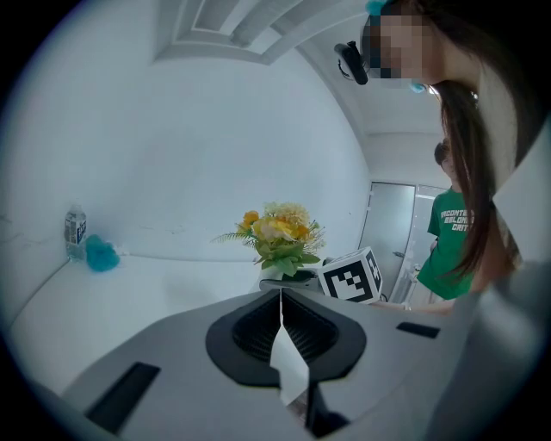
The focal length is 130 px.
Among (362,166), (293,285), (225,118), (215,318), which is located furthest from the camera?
(362,166)

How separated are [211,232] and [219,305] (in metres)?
0.57

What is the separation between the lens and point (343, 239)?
59.76 inches

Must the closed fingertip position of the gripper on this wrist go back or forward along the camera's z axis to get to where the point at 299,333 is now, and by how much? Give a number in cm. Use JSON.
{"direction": "back", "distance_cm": 3.4}

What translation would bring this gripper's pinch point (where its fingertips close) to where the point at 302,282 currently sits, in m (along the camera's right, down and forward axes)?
(0.036, 0.052, 0.096)

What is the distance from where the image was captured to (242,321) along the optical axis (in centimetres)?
6.0

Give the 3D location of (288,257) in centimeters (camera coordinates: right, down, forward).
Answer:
(2.1, 6.4, 21.8)

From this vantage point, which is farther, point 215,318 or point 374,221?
point 374,221

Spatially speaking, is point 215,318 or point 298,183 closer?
point 215,318

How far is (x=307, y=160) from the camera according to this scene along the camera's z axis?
902 mm

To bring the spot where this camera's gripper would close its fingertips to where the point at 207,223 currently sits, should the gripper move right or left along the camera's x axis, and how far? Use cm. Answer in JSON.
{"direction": "left", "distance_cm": 32.3}

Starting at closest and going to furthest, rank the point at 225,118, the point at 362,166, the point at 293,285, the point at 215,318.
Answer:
the point at 215,318, the point at 293,285, the point at 225,118, the point at 362,166

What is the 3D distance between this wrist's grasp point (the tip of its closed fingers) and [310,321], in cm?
4.6

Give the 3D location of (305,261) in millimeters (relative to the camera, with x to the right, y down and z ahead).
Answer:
(51, 72, 221)

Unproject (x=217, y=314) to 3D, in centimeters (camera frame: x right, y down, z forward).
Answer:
(-3.4, 5.4, 6.1)

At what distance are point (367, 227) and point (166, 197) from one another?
258.8 cm

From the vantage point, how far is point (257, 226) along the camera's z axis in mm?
245

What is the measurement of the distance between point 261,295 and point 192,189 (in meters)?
0.56

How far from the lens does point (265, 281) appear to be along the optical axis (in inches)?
8.84

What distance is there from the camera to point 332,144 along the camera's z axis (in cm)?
109.4

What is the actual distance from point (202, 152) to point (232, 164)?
14.5cm

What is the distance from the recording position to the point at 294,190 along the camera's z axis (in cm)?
86.4

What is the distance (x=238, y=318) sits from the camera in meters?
0.06

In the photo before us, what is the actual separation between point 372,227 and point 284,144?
6.921ft

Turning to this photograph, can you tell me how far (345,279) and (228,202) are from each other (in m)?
0.58

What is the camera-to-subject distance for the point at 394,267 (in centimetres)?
164.4

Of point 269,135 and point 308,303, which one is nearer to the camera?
point 308,303
